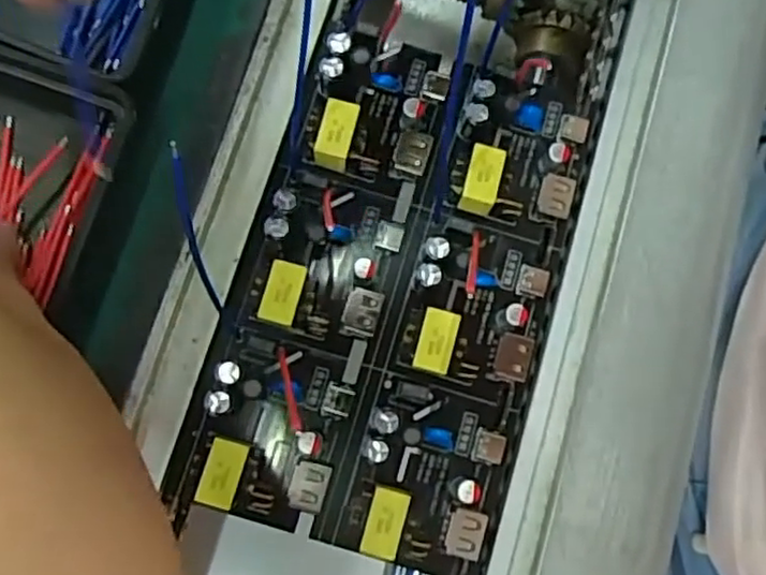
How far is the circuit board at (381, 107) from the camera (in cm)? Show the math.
Edge pixels: (402, 44), (360, 183)
Actual size: about 4.5 cm
Size in pixels = sqrt((402 - 360)^2 + (183 - 44)^2) = 145 px
Focal length: about 710 px
Distance from the camera = focal length * actual size / size in pixels = 710 * 4.5 / 145 = 22.0 cm
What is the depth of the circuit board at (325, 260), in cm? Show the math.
Edge pixels: (325, 173), (325, 353)
Actual size: about 5.4 cm
Size in pixels = 353 - 173 = 180 px
Distance from the camera = focal length * actual size / size in pixels = 710 * 5.4 / 180 = 21.3 cm
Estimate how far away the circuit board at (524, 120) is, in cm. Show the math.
Edge pixels: (539, 60), (501, 222)
Actual size: about 5.2 cm
Size in pixels = sqrt((539 - 501)^2 + (222 - 60)^2) = 166 px
Distance from the camera = focal length * actual size / size in pixels = 710 * 5.2 / 166 = 22.2 cm
